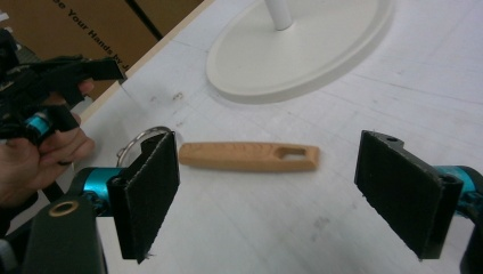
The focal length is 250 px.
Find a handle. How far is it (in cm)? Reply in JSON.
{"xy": [248, 155], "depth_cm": 18.3}
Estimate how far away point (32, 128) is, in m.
0.191
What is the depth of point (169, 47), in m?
0.439
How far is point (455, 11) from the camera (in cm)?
19.1
